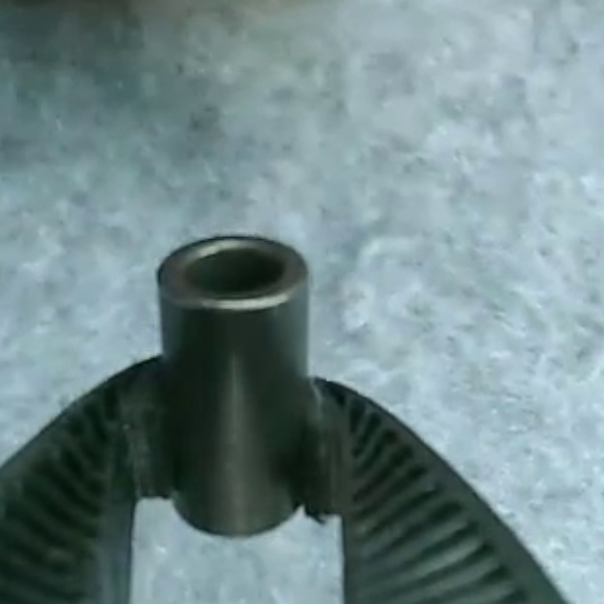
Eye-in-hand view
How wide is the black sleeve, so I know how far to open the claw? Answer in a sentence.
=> The black sleeve is roughly 19mm across.
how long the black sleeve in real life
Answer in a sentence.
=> The longest visible dimension of the black sleeve is 38mm.
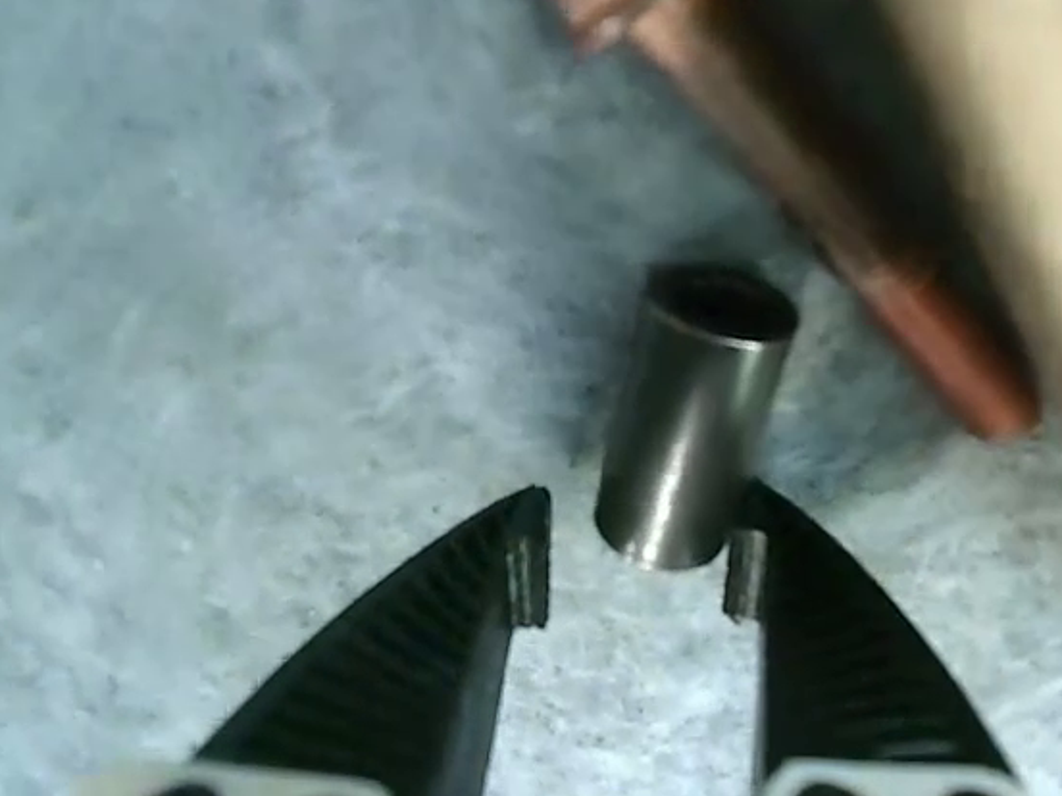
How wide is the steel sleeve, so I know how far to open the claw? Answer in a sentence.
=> The steel sleeve is roughly 16mm across.
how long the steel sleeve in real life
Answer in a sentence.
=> The longest visible dimension of the steel sleeve is 37mm.
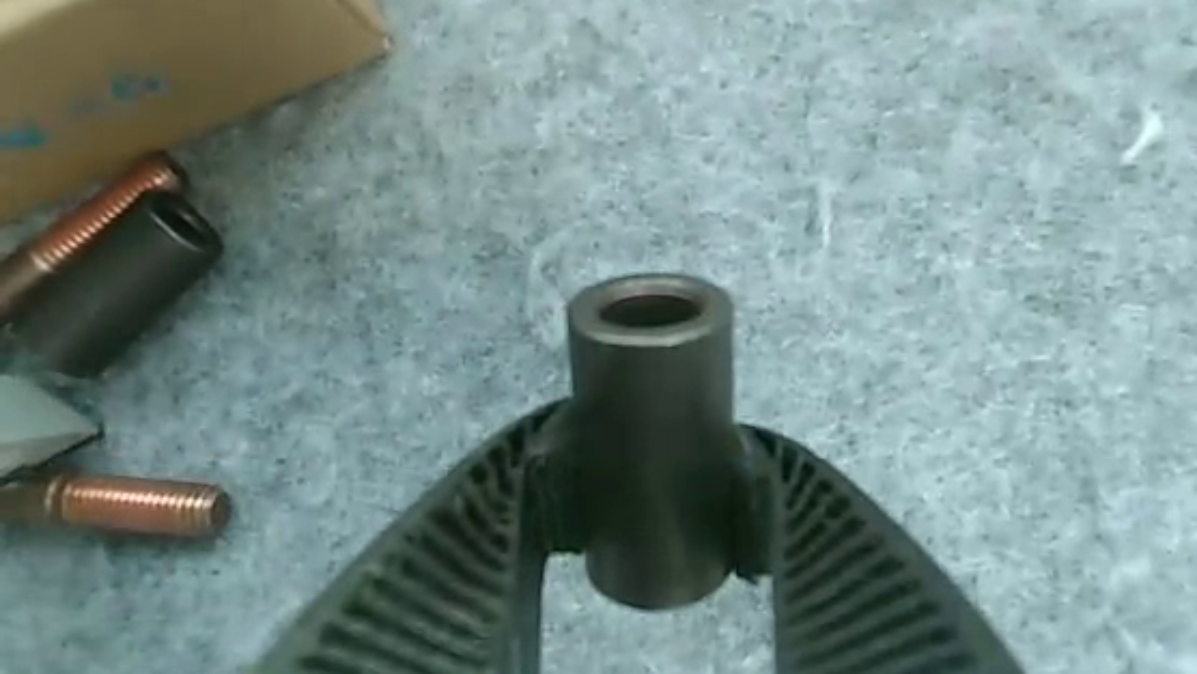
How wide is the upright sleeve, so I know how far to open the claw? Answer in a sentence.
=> The upright sleeve is roughly 22mm across.
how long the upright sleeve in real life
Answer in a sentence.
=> The longest visible dimension of the upright sleeve is 38mm.
